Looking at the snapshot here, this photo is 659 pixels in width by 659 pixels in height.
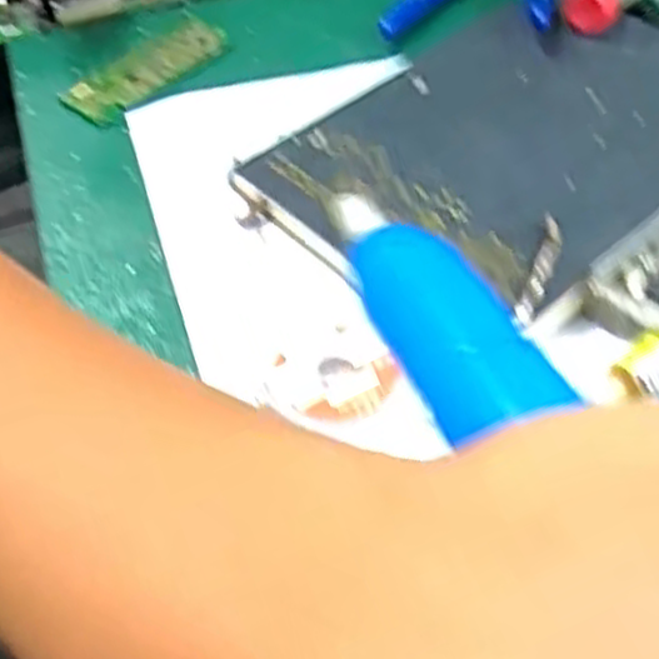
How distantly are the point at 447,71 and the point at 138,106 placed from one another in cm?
14.5

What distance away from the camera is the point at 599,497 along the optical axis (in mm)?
128

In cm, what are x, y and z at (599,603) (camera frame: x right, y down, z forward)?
(3.2, 3.3, 11.8)

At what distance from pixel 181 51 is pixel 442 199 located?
167 mm

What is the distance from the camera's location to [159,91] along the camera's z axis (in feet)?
1.421

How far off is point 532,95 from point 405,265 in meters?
0.237

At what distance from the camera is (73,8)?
47.1 cm

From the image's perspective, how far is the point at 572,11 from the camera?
44.3cm

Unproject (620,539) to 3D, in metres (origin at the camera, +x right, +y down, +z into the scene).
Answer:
(0.036, 0.027, 0.123)

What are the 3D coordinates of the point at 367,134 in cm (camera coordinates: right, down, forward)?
(1.5, -8.5, 40.7)

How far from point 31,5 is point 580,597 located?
1.462 ft

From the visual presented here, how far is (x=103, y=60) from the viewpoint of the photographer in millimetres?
453

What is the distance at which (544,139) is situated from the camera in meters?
0.401

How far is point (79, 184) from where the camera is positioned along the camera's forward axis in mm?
409

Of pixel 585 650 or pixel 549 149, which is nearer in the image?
pixel 585 650

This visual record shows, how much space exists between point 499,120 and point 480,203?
59 mm

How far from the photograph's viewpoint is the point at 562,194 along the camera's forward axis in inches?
14.81

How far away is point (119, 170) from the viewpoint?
16.06 inches
